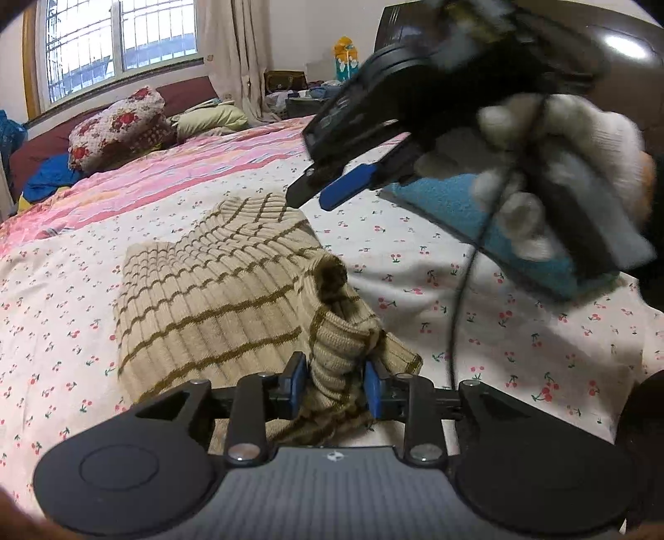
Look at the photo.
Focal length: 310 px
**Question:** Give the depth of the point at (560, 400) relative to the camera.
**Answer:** 17.8cm.

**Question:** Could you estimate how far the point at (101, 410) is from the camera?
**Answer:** I'd estimate 16.7cm.

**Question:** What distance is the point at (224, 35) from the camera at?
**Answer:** About 144.2cm from the camera.

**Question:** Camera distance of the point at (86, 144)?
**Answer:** About 104.8cm from the camera.

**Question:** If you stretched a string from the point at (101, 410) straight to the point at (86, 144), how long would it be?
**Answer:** That's roughly 160.6cm.

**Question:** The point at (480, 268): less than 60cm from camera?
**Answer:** yes

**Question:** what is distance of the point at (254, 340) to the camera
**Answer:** 15.3cm or so.

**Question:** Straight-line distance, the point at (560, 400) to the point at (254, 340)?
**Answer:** The distance is about 22.1cm.

